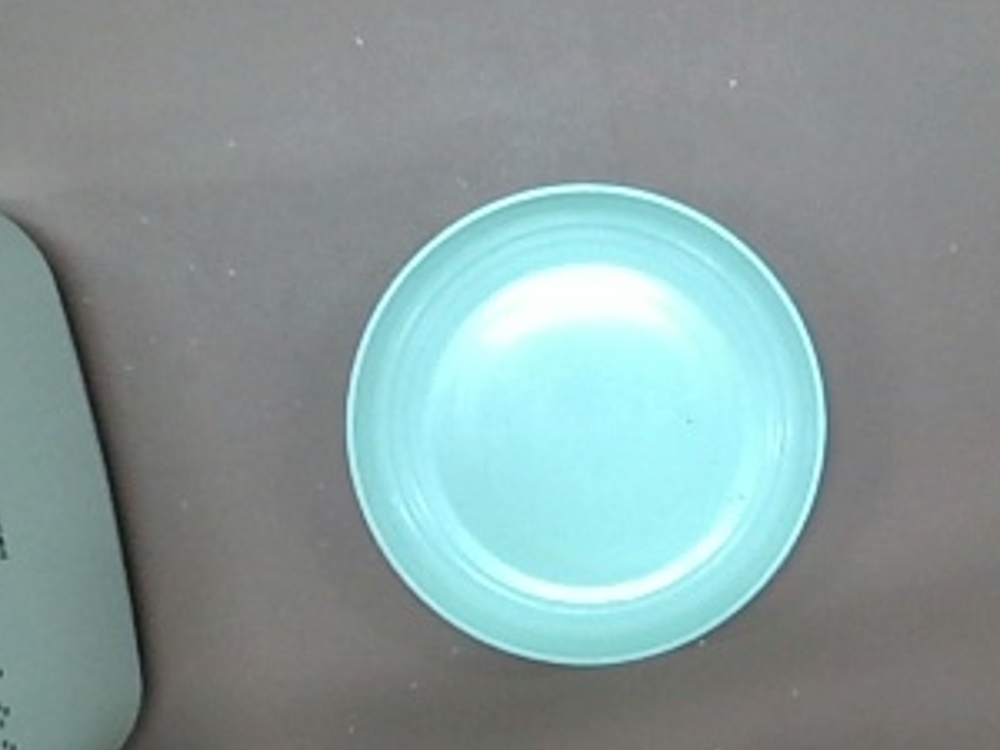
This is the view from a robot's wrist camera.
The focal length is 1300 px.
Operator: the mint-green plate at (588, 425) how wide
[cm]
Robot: about 20.0 centimetres
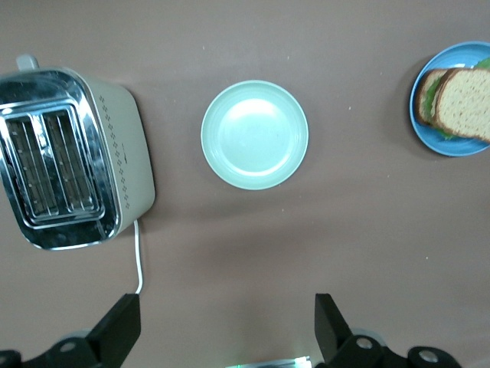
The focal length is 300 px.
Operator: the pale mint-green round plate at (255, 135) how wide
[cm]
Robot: about 20.1 centimetres
